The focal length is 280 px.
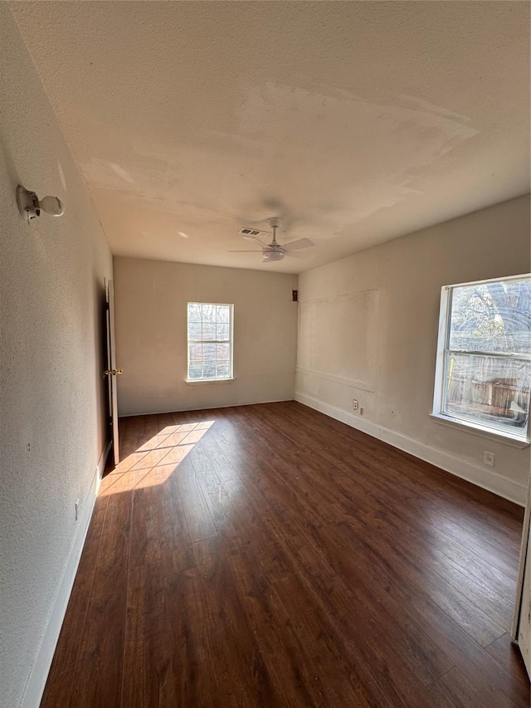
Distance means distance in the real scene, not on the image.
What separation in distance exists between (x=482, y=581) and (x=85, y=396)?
290cm

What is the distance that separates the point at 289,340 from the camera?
581cm

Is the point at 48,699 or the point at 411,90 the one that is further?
the point at 411,90

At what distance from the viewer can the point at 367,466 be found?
307cm

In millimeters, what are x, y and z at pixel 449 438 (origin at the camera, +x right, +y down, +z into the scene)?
(1934, 891, 2963)

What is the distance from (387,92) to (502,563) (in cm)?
279

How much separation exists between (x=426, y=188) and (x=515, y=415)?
2.11 m

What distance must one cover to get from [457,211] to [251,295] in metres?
3.43

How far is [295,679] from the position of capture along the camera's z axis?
1.19 m

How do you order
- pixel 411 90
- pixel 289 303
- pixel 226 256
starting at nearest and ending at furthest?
pixel 411 90 → pixel 226 256 → pixel 289 303

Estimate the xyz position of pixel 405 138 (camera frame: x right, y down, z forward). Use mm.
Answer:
(840, -1296, 1691)

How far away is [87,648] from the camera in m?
1.29

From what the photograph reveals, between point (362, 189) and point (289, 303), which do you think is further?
point (289, 303)

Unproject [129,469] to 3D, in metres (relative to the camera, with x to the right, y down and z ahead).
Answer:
(-1.43, 1.22, 2.97)

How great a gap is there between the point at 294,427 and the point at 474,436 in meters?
2.24

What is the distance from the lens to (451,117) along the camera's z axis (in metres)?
1.53

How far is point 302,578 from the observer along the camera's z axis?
1.67m

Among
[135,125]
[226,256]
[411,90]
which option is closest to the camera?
[411,90]

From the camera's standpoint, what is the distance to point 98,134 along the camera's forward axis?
1698 mm

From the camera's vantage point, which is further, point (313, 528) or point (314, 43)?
point (313, 528)

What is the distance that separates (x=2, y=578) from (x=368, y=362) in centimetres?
393

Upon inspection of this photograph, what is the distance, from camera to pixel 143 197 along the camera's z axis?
8.19 ft

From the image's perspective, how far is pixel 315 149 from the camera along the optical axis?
1.81 metres
